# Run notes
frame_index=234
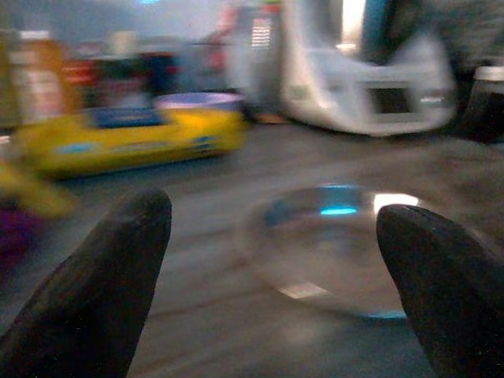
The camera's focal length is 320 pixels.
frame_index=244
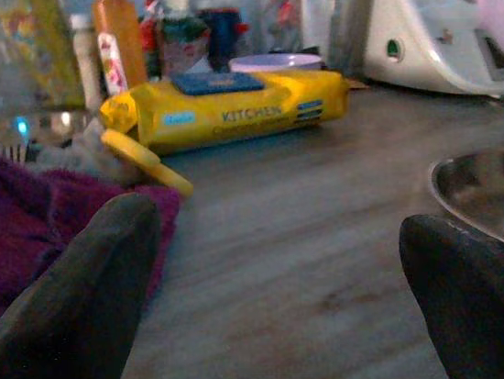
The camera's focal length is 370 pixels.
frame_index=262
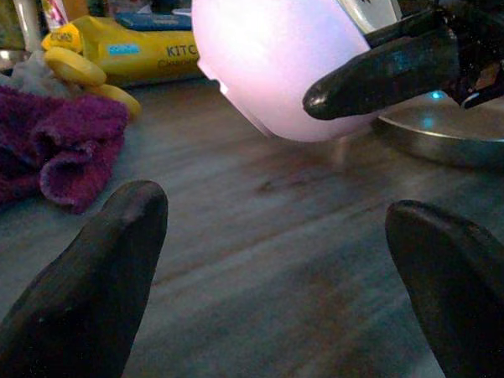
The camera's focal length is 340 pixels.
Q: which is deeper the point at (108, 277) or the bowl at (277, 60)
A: It's the bowl at (277, 60).
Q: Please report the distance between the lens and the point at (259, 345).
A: Approximately 11.5cm.
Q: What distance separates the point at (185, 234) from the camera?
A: It's roughly 16.3cm from the lens.
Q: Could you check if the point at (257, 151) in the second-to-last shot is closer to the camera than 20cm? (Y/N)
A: N
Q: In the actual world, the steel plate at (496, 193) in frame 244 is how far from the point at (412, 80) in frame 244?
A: I get 36.9cm.
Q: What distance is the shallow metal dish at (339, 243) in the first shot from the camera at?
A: That's 24.9cm.
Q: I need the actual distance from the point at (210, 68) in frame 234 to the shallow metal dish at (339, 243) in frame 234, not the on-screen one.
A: Close to 54.5cm.
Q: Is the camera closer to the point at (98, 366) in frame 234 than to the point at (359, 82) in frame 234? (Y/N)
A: Y
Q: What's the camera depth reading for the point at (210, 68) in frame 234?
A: Roughly 67.1cm from the viewpoint.
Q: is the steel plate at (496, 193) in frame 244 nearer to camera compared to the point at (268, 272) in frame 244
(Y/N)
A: N
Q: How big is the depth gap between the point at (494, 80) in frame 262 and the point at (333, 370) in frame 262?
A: 3.5cm behind.
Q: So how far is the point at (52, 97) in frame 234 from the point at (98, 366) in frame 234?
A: ~50.8cm
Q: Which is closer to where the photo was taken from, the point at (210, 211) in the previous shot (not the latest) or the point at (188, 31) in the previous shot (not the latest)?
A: The point at (210, 211) in the previous shot (not the latest) sits closer.
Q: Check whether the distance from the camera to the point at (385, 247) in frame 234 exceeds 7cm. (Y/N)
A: Y
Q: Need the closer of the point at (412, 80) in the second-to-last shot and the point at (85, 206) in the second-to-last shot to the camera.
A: The point at (85, 206) in the second-to-last shot is nearer the lens.
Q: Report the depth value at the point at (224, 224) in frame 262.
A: 17.0cm, roughly.
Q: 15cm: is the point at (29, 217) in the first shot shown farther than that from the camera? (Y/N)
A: Y
